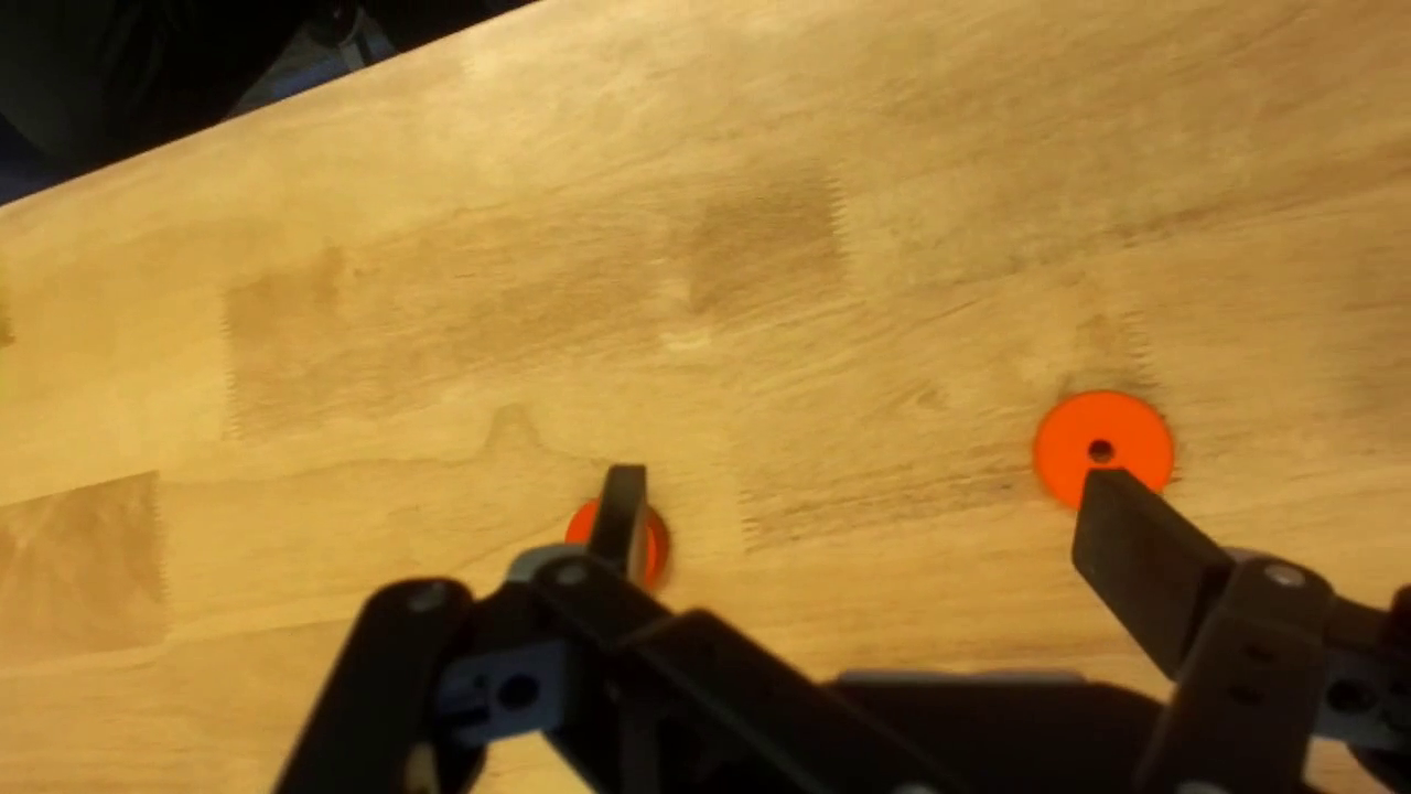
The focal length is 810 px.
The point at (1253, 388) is 0.0 inches above the table.
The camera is 10.8 inches above the table.
